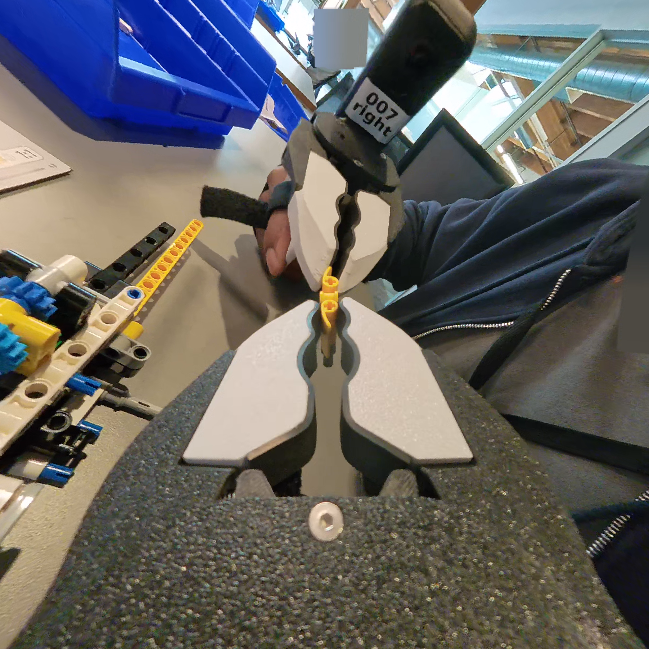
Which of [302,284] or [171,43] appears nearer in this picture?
[302,284]

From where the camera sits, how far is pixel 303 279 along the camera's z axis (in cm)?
29.9

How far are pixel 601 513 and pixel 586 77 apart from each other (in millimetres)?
3909

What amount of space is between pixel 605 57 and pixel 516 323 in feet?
12.698

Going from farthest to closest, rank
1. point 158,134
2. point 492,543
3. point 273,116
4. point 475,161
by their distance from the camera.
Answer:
point 273,116 > point 475,161 > point 158,134 > point 492,543

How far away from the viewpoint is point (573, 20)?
235.3 cm

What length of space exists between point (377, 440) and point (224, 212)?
18.2 centimetres

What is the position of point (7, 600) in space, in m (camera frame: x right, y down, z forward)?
(-0.090, 0.079, 0.084)

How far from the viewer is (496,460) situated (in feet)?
0.205

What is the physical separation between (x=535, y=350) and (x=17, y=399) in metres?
0.295

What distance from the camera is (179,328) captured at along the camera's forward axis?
172 millimetres

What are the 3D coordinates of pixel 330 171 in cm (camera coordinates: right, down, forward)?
(0.4, -9.5, 17.9)

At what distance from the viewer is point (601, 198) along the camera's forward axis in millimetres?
251

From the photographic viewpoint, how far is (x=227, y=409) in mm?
75

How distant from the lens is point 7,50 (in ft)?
0.686

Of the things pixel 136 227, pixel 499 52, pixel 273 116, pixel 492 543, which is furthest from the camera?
pixel 499 52

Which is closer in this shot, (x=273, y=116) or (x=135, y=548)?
(x=135, y=548)

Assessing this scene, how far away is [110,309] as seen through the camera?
11.1 centimetres

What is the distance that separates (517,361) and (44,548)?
289 mm

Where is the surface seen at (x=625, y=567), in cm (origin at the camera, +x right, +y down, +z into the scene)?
(16.1, 13.0, 15.3)

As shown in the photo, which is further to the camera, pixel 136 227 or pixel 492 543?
pixel 136 227

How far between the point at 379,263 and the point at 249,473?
1.125ft

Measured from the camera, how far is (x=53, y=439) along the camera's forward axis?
9.8 centimetres
